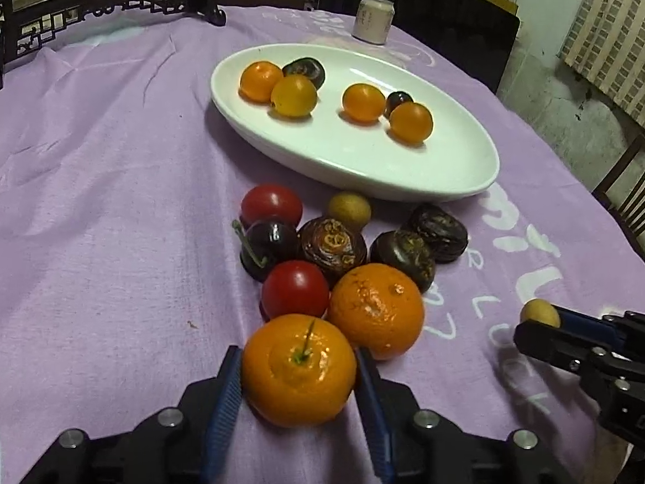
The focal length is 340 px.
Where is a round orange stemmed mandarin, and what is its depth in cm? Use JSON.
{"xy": [298, 370], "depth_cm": 10.1}
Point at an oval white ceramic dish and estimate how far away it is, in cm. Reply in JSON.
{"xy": [435, 177], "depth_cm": 25.0}
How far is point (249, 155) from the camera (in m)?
0.228
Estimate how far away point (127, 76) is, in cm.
28.7
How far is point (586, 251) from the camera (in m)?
0.249
